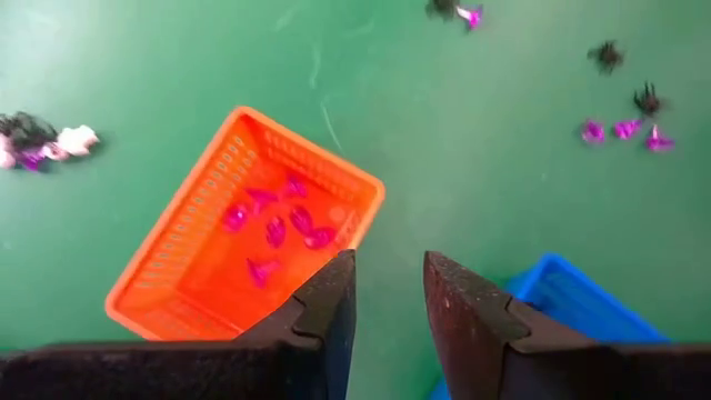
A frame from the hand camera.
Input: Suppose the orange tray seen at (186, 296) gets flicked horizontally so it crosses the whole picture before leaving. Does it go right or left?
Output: right
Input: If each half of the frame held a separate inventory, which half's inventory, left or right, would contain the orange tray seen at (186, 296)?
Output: left
